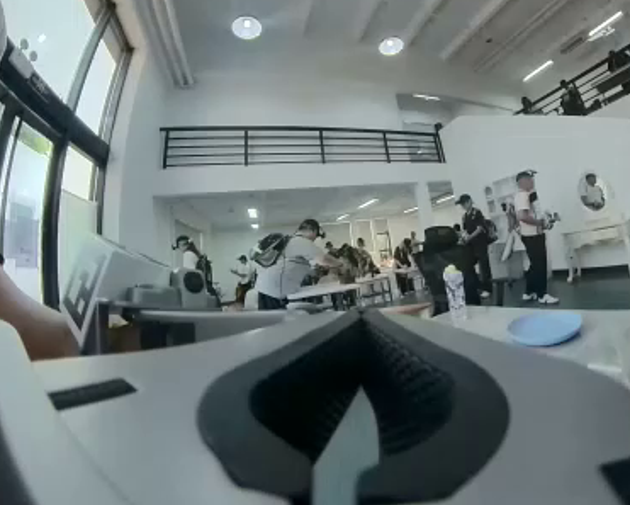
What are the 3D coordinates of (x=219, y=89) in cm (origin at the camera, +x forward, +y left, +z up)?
(456.1, 212.1, 322.2)

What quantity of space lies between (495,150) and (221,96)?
5.700 m

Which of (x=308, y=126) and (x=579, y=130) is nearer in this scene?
(x=579, y=130)

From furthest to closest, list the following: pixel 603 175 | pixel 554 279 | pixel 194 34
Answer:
pixel 194 34, pixel 554 279, pixel 603 175

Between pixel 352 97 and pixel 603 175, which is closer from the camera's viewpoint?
pixel 603 175

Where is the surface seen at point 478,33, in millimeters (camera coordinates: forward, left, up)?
(4096, -4088, 5505)

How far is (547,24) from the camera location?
125.02 inches

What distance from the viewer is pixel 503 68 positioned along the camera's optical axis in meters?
5.287

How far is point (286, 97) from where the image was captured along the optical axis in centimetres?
481.9

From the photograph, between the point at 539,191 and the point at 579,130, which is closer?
the point at 579,130

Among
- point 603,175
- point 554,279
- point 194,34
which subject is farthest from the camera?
point 194,34

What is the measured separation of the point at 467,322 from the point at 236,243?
6666 millimetres

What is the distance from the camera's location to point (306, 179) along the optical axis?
187.00 inches

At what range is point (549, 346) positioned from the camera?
567 mm

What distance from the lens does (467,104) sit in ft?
19.780

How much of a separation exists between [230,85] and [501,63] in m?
7.989

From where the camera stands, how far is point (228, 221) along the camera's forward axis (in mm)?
6974

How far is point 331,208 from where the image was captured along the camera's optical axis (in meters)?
6.563

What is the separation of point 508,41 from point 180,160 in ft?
28.483

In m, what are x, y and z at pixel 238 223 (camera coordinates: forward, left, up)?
(7.049, 2.097, 0.737)

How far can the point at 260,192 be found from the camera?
15.959 ft

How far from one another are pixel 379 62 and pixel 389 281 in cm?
547.5

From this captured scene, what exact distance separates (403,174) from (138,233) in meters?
5.093
